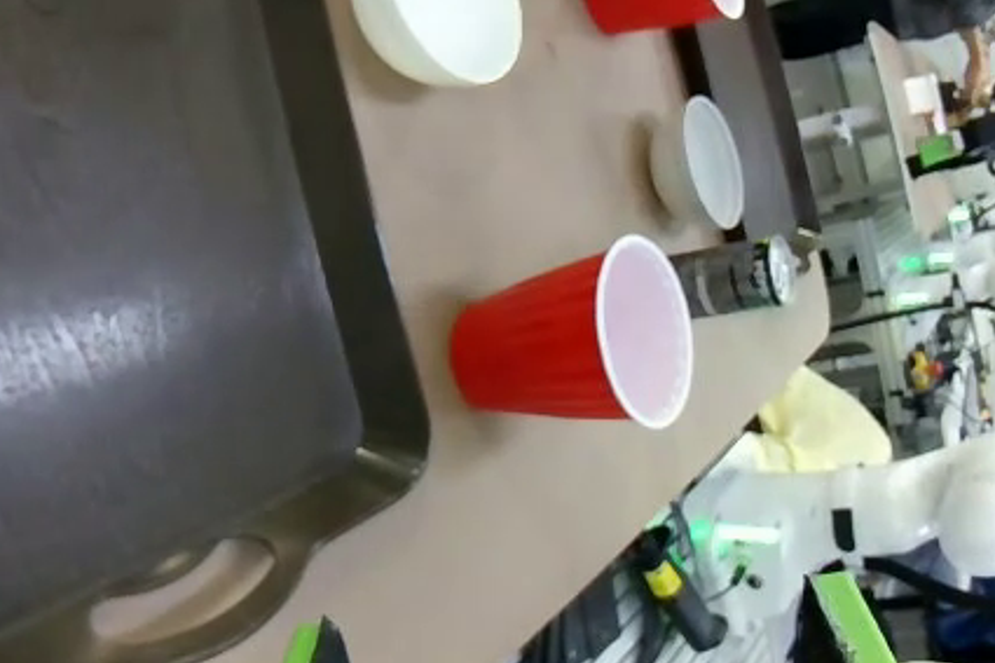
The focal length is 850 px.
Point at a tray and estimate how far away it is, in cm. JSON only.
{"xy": [101, 336], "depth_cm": 28.5}
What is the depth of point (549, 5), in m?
0.609
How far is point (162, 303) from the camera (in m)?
0.311
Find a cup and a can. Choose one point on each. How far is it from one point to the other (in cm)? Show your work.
Cup: at (591, 336), depth ≈ 38.7 cm
Can: at (731, 277), depth ≈ 59.3 cm
Gap in the image plane ≈ 11.6 cm
Depth gap = 59.3 − 38.7 = 20.6 cm
Total distance = √(gap in the image plane² + depth gap²) = √(11.6² + 20.6²) = 23.6 cm
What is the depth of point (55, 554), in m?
0.253
